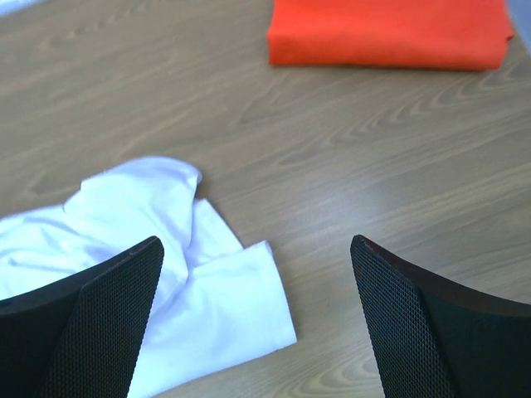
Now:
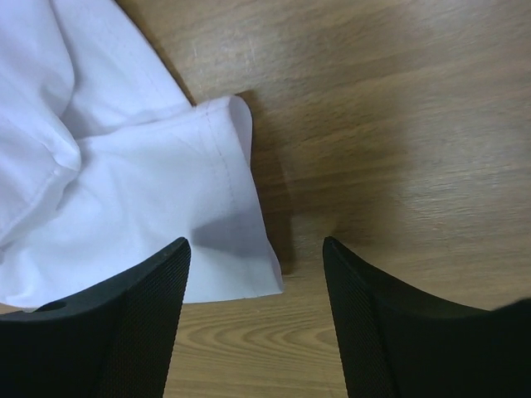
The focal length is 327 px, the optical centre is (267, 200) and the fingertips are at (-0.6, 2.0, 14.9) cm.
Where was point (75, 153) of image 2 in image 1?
[186, 275]
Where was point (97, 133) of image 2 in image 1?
[197, 266]
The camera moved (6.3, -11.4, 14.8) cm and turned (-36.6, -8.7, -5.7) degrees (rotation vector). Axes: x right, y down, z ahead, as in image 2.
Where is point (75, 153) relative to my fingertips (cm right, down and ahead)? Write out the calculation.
Same point in image 1: (186, 275)
Lens distortion: small
With the camera's turn undone = (186, 275) rotated by (36.6, 8.7, 5.7) degrees = (239, 51)
Parallax in x = 239 - 75 = 164 px
Pixels from centre = 239 - 267 = -28 px
Depth = (focal length * move right - pixels from centre * move ahead) / parallax = (327 * 6.3 - (-28) * 14.8) / 164 = (2060.1 - (-414.4)) / 164 = 2474.5 / 164 = 15.1 cm
Right of the camera = (x - centre x) * depth / focal length = (75 - 267) * 15.1 / 327 = -8.9 cm
Down from the camera = (y - centre y) * depth / focal length = (153 - 200) * 15.1 / 327 = -2.2 cm
Offset = (right, down, depth) - fingertips = (-8.9, -2.2, 15.1) - (-0.6, 2.0, 14.9) = (-8.3, -4.2, 0.2) cm
Would the fingertips close on that exact spot? no
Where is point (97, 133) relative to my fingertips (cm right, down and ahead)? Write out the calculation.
Same point in image 1: (197, 266)
Lens distortion: small
With the camera's turn undone = (197, 266) rotated by (36.6, 8.7, 5.7) degrees = (250, 41)
Parallax in x = 250 - 97 = 153 px
Pixels from centre = 250 - 267 = -17 px
Depth = (focal length * move right - pixels from centre * move ahead) / parallax = (327 * 6.3 - (-17) * 14.8) / 153 = (2060.1 - (-251.6)) / 153 = 2311.7 / 153 = 15.1 cm
Right of the camera = (x - centre x) * depth / focal length = (97 - 267) * 15.1 / 327 = -7.9 cm
Down from the camera = (y - centre y) * depth / focal length = (133 - 200) * 15.1 / 327 = -3.1 cm
Offset = (right, down, depth) - fingertips = (-7.9, -3.1, 15.1) - (-0.6, 2.0, 14.9) = (-7.3, -5.1, 0.2) cm
Would the fingertips close on that exact spot? no
